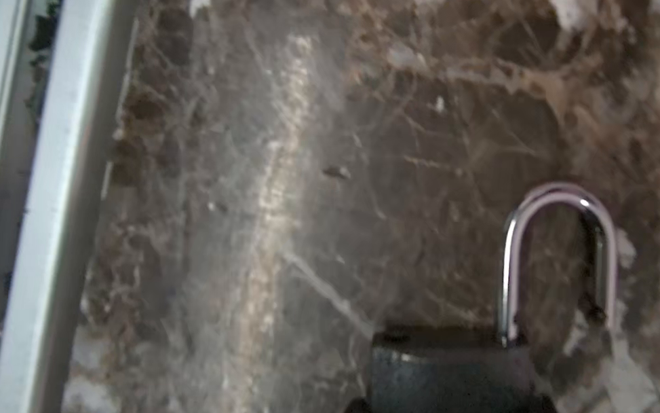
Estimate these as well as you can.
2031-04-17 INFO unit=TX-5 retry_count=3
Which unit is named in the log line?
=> The log line names unit TX-5.
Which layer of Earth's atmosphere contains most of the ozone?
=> The stratosphere
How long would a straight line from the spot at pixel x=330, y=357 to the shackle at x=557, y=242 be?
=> roughly 5.5 cm
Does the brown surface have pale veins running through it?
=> Yes, pale veins run through the brown surface.
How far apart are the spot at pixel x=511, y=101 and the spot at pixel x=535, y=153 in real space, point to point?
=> roughly 1.2 cm
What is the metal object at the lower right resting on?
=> It is resting on a brown, marble-patterned surface.
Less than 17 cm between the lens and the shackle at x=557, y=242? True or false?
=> true
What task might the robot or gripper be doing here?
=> Handling a padlock
